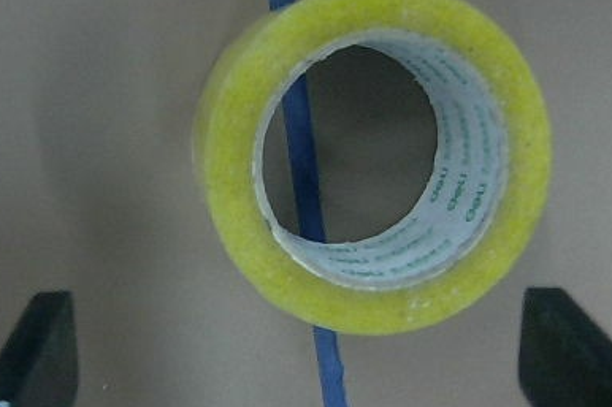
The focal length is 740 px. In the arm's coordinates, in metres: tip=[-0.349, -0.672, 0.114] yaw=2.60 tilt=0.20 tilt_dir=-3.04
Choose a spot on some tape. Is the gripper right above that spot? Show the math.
Tape: at (400, 279)
Going straight down, the gripper lands at: (252, 240)
Error right in the image ≈ 0.047 m
Error up in the image ≈ -0.015 m
Image right, in the arm's axes = (cos(yaw), sin(yaw)) = (cos(2.60), sin(2.60)) = (-0.857, 0.516)
Image up, in the arm's axes = (-sin(yaw), cos(yaw)) = (-0.516, -0.857)
Move = error right × image right + error up × image up = 0.047 × (-0.857, 0.516) + (-0.015) × (-0.516, -0.857) = (-0.033, 0.037) m
Target = tip + move = (-0.349, -0.672) + (-0.033, 0.037) = (-0.382, -0.635) m
Distance to move = √((-0.033)² + 0.037²) = 0.050 m
Lined up (within 0.02 m)? 0.050 ≥ 0.02, so no
